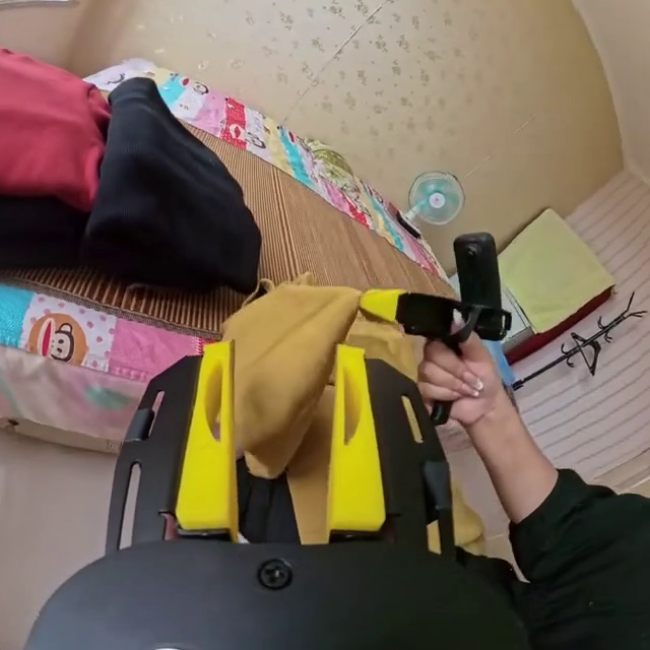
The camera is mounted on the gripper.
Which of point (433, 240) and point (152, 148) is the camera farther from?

point (433, 240)

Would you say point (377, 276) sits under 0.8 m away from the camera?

no

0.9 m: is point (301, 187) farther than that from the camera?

yes

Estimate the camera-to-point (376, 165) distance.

around 2.015 m

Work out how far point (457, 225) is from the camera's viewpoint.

around 2.565 m

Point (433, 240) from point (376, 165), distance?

around 0.994 m

